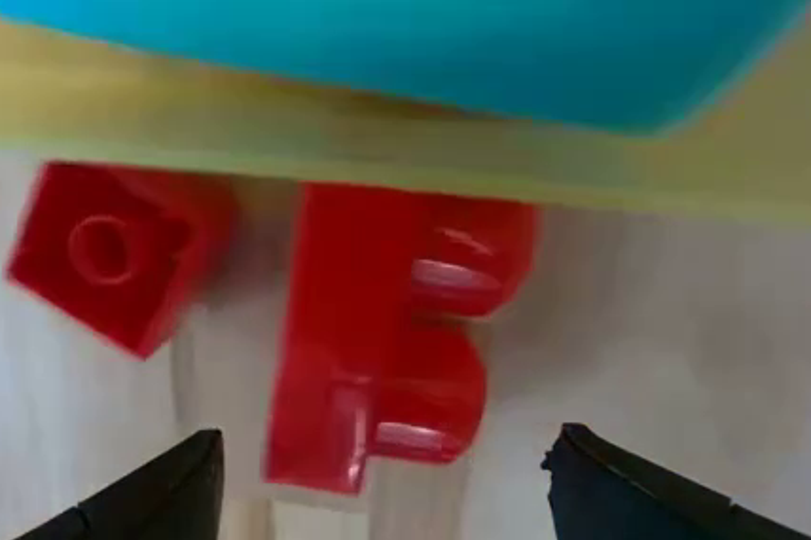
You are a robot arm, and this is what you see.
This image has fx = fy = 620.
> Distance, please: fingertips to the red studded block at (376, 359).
1.9 cm
